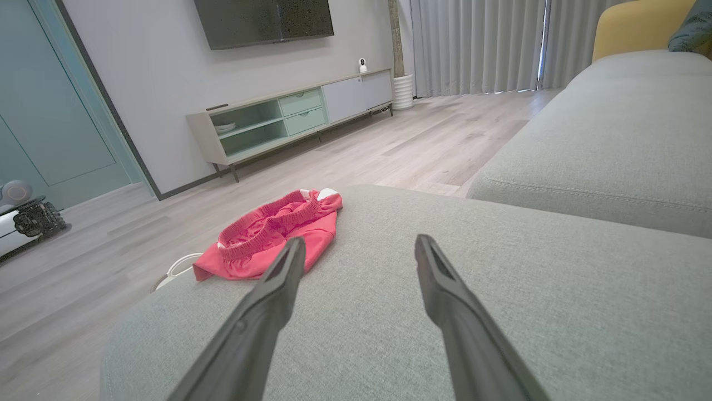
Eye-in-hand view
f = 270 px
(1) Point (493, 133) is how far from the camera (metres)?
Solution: 1.9m
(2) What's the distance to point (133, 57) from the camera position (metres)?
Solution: 1.7m
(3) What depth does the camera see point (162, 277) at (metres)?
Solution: 1.1m
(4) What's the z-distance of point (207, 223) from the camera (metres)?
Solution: 1.5m
